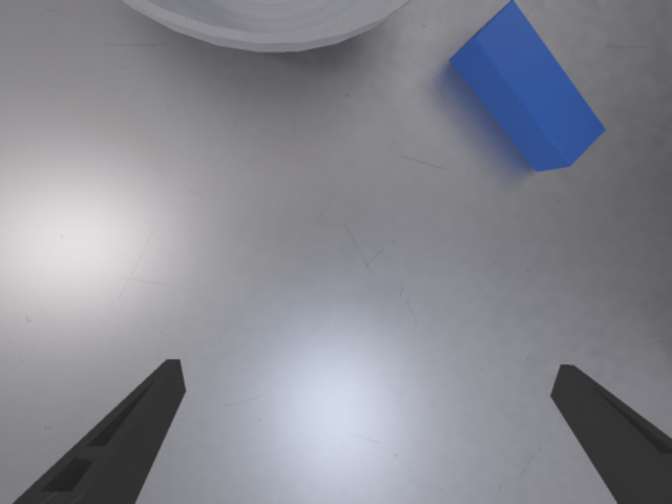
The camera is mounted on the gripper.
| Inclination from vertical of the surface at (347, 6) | 44 degrees |
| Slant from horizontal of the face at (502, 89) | 90 degrees |
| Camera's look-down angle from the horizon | 79 degrees |
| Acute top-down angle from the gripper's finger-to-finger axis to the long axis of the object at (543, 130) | 45 degrees |
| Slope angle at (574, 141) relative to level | 0 degrees |
